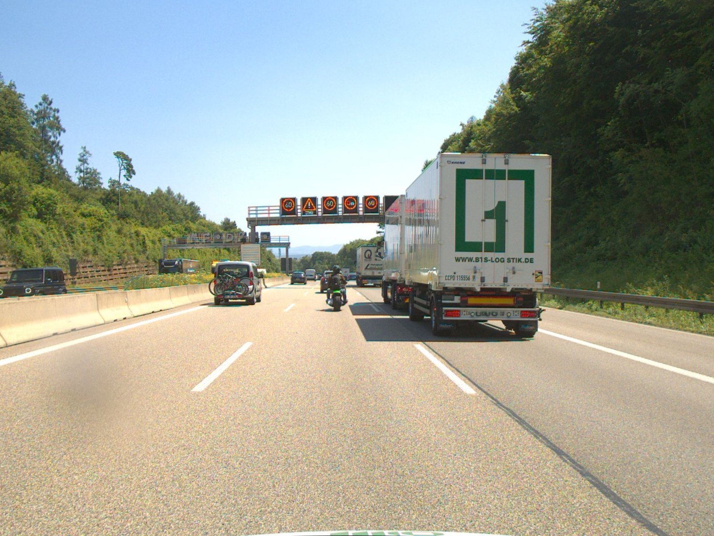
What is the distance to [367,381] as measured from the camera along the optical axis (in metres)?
9.73

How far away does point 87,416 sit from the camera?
7.31m

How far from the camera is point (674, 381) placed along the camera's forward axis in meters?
9.89

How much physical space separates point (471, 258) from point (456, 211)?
1.02 meters

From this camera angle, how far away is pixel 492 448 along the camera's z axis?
6.17 meters

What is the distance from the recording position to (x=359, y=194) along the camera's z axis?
218 ft

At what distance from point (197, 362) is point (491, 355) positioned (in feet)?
16.8

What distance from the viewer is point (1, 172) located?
221 ft

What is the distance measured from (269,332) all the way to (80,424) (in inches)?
404

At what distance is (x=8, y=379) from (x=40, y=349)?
12.3 feet

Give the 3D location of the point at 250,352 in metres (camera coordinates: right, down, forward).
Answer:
(-1.91, 1.45, 12.97)

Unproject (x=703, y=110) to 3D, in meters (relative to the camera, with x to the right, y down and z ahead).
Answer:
(19.03, -8.23, 39.71)

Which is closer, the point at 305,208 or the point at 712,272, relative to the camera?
the point at 712,272

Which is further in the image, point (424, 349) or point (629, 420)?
point (424, 349)

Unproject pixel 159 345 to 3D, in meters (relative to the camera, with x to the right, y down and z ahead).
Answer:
(-3.90, 1.45, 14.17)

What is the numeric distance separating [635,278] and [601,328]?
12.7 m

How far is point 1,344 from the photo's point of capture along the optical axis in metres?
13.5

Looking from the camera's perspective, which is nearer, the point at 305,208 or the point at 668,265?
the point at 668,265

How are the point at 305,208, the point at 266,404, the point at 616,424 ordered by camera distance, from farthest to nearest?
the point at 305,208 > the point at 266,404 > the point at 616,424

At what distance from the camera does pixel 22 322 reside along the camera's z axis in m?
14.8

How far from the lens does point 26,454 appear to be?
19.1 ft

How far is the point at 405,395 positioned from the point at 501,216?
25.7ft

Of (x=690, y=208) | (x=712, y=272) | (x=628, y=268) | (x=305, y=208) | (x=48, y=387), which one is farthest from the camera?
(x=305, y=208)
